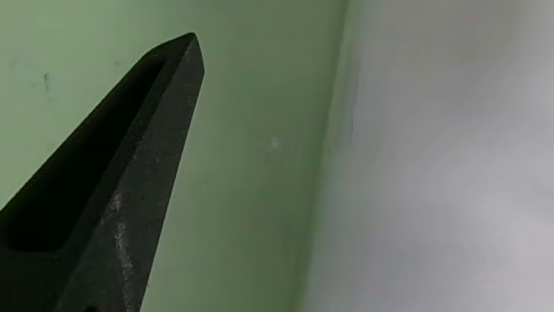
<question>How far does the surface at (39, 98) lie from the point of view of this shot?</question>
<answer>25.3 centimetres</answer>
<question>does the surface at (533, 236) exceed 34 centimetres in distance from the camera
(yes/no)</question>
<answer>no</answer>
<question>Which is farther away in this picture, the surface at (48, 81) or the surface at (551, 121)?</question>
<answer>the surface at (48, 81)</answer>
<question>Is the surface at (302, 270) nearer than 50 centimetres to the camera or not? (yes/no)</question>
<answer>yes</answer>
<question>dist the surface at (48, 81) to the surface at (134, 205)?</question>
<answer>16.7 centimetres</answer>
